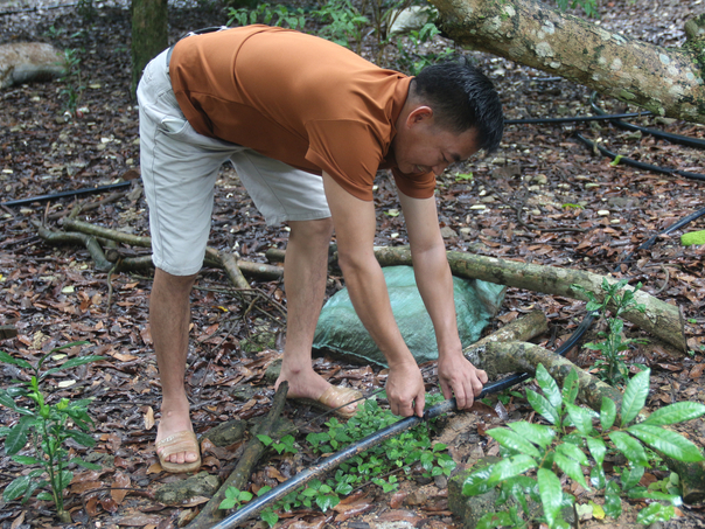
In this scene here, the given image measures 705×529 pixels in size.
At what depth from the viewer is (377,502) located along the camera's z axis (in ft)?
6.55

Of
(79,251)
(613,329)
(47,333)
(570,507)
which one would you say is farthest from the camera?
(79,251)

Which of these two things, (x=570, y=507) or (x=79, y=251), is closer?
(x=570, y=507)

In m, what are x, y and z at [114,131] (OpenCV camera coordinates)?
(-2.60, -1.46, 6.51)

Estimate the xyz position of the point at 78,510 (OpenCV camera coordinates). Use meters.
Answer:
(-0.97, 0.88, 2.12)

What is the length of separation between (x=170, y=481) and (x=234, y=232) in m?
2.40

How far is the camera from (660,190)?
4.28 m

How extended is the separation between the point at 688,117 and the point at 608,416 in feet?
7.78

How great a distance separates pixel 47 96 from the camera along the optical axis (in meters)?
7.47

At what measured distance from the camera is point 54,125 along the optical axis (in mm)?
6694

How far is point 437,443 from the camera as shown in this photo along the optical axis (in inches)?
84.0

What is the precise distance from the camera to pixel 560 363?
84.5 inches

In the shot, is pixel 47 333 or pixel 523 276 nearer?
pixel 523 276

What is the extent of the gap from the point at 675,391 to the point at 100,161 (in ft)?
17.9

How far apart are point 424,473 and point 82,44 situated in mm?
8922

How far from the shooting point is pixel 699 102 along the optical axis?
293 cm

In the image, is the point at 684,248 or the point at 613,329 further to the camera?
the point at 684,248

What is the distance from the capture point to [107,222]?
476 centimetres

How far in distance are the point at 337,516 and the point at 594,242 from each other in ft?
8.10

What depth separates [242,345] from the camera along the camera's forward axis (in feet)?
10.7

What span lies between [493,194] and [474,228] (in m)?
0.63

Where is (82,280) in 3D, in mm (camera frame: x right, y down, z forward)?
(-1766, 107, 3891)

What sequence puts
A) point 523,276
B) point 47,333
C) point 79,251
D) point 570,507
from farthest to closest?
point 79,251
point 47,333
point 523,276
point 570,507
